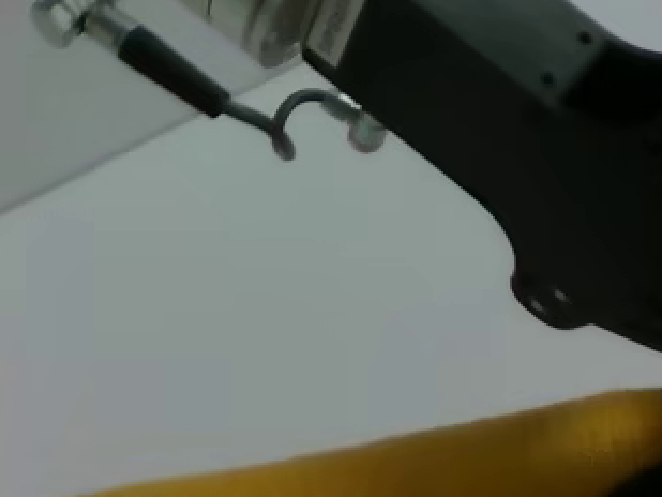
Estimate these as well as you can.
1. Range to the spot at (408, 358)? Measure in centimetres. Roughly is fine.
64 centimetres
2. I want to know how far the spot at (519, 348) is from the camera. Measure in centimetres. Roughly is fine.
64 centimetres
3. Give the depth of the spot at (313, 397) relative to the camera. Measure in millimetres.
634 millimetres
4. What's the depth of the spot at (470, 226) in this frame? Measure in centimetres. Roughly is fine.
70 centimetres
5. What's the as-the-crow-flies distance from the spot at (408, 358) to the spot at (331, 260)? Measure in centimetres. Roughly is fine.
8 centimetres
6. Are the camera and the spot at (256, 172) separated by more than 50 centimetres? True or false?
true
